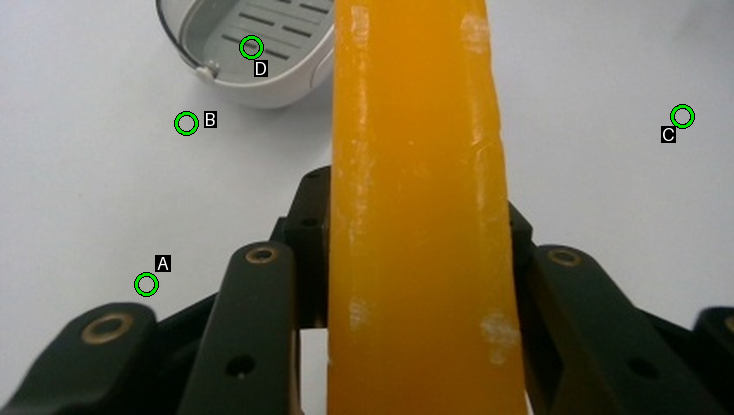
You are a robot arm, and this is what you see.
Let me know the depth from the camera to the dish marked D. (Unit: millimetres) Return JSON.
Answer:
{"value_mm": 188}
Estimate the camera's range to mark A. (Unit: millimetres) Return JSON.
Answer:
{"value_mm": 197}
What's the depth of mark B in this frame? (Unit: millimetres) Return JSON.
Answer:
{"value_mm": 219}
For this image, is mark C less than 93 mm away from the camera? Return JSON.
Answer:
{"value": false}
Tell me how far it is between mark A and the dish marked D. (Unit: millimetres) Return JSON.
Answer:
{"value_mm": 135}
